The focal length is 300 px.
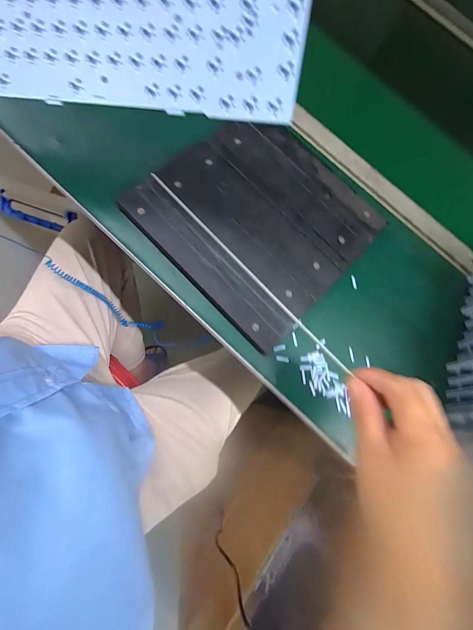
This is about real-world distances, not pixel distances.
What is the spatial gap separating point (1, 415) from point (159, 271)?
20.3cm

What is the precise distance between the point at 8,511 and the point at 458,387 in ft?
1.365

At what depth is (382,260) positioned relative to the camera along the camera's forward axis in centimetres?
39.3

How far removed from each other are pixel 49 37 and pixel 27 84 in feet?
0.137

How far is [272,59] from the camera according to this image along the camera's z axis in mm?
209

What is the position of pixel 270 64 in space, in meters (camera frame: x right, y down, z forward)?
(0.024, -0.185, 0.211)

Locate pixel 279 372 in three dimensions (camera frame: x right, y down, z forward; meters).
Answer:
(0.061, 0.081, 0.438)

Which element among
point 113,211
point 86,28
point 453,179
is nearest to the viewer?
point 86,28

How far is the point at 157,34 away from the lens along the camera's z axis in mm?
215

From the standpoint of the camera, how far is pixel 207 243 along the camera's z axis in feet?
1.132

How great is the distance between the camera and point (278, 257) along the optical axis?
14.13 inches

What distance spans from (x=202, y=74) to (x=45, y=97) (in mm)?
141

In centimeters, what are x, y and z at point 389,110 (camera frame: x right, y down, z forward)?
(27.5, -37.2, 52.7)

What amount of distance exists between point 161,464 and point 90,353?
0.202 meters

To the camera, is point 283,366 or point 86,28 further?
point 283,366

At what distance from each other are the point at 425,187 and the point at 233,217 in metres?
0.431

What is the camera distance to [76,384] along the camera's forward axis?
342 mm

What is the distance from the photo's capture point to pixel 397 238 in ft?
1.329

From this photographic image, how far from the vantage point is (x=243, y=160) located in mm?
380

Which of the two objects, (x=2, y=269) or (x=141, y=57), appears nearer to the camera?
(x=141, y=57)

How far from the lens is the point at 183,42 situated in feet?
0.702

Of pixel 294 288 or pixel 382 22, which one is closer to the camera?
pixel 294 288

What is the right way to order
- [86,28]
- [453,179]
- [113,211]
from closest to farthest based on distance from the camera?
[86,28] → [113,211] → [453,179]
